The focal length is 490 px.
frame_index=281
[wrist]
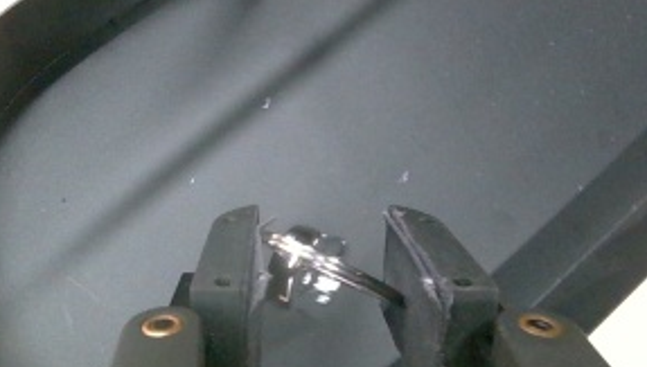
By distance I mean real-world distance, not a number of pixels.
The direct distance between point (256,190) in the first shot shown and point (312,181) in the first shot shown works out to 0.018 m.
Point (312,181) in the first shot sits 0.151 m from the camera.
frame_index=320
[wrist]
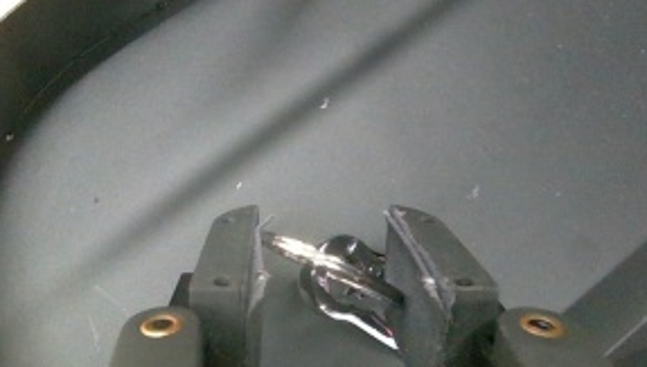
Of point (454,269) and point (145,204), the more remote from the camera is point (145,204).
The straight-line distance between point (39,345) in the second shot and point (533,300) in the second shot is 0.130 m.
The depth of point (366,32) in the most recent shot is 0.147 m.
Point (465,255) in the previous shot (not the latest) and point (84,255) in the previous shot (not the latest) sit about 0.104 m from each other.
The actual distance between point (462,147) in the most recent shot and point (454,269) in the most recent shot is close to 0.070 m.
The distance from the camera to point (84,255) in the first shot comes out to 0.133 m.
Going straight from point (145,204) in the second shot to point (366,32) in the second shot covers 0.080 m.
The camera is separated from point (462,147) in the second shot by 0.144 m.
